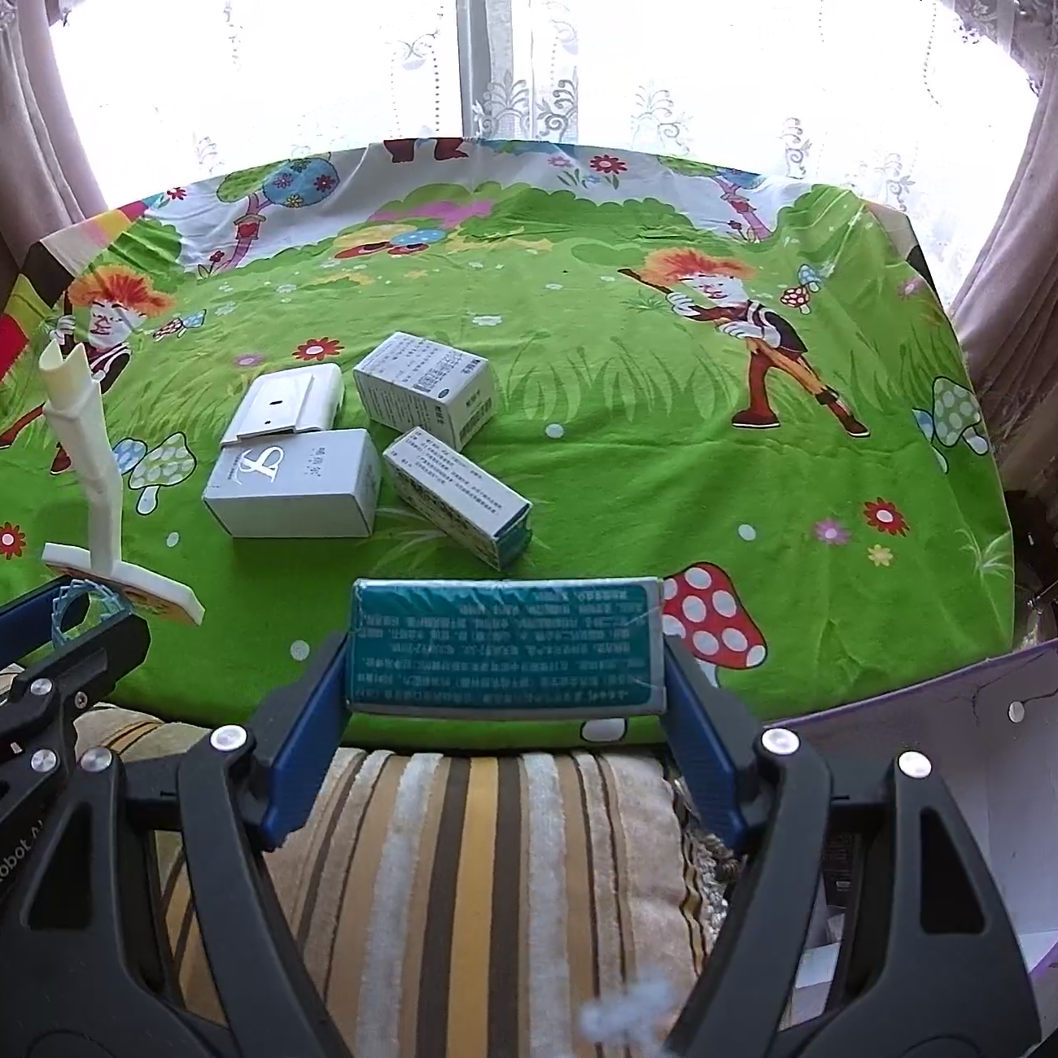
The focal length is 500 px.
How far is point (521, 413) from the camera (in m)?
0.293
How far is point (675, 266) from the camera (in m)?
0.417
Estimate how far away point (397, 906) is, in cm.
10.5
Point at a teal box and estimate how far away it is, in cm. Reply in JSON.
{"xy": [505, 642], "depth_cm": 10.2}
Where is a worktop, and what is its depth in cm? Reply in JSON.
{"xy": [620, 391], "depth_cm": 30.4}
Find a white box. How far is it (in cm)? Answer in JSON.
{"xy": [294, 483], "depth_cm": 22.0}
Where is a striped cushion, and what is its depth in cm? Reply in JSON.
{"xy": [499, 854], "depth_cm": 12.7}
